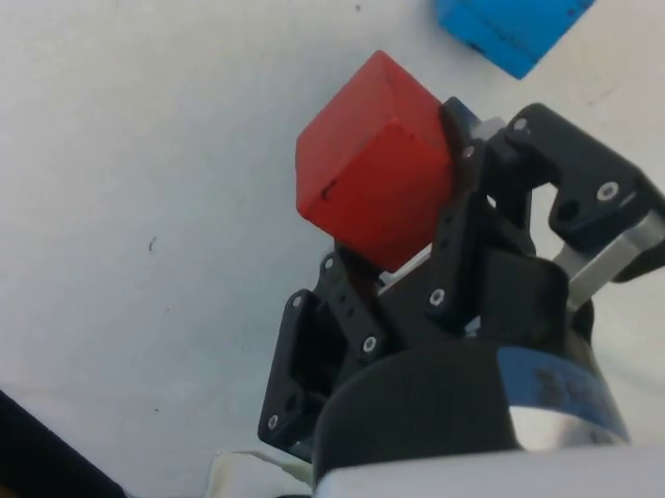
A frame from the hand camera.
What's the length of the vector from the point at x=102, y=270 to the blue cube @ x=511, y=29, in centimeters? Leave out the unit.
32.7
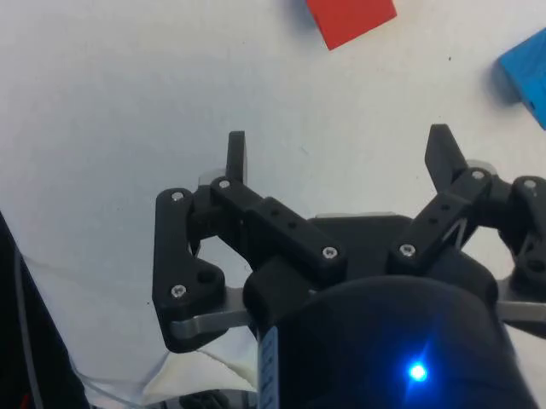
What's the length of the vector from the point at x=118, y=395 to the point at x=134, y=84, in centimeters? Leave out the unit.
48.4
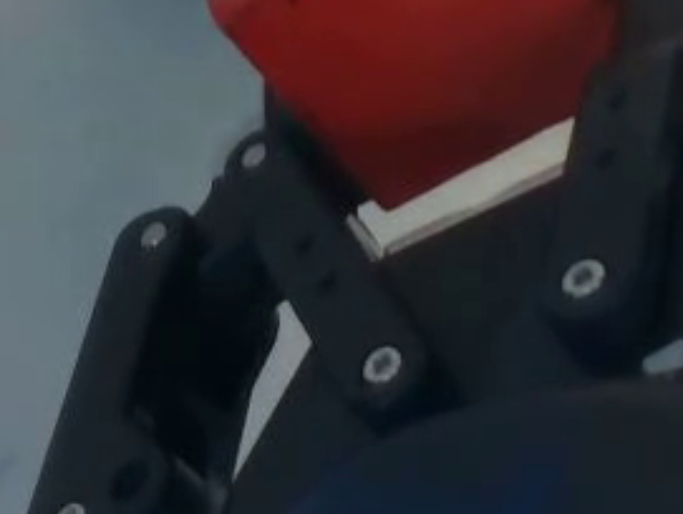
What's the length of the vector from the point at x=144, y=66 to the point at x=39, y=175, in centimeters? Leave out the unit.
3.8
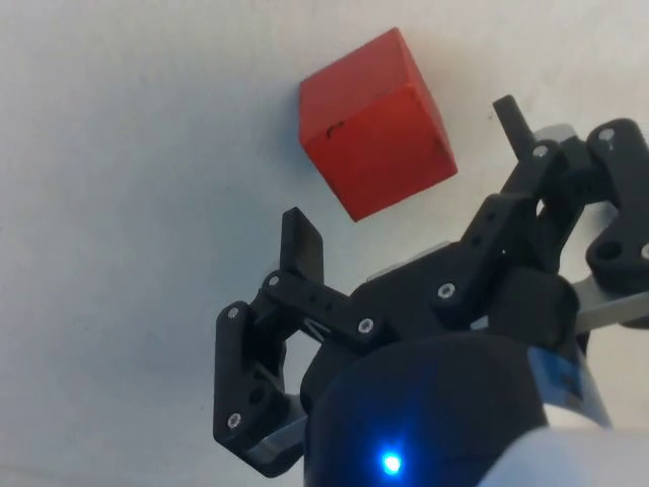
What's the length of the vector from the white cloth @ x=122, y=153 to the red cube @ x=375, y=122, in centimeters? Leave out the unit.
13.6
